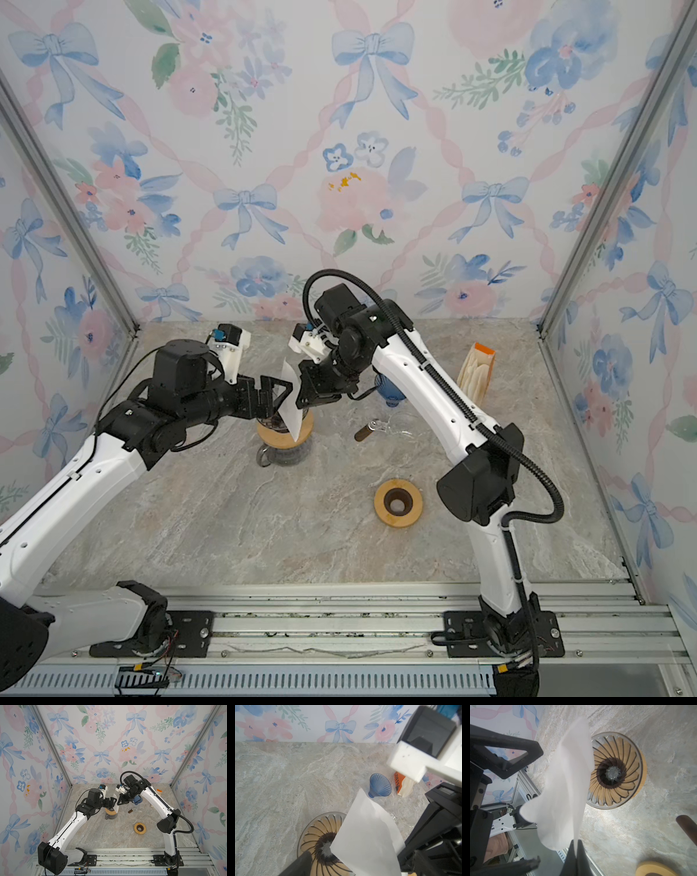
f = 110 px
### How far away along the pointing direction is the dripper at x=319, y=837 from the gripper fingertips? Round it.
0.10m.

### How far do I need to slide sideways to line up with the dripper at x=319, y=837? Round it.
Left: 0.08m.

